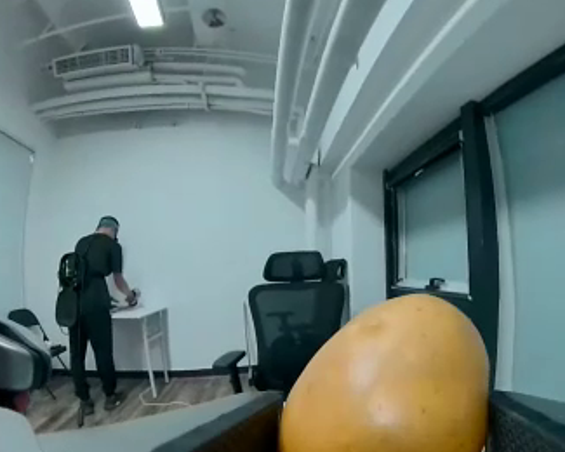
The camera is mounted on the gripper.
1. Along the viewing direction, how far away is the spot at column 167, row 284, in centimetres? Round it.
About 287 centimetres.
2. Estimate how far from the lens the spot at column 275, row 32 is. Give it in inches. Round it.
I'd estimate 99 inches.
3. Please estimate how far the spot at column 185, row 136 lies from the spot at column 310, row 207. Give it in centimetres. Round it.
I'd say 172 centimetres.
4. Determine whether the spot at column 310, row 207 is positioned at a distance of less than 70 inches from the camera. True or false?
false
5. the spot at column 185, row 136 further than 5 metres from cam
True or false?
false
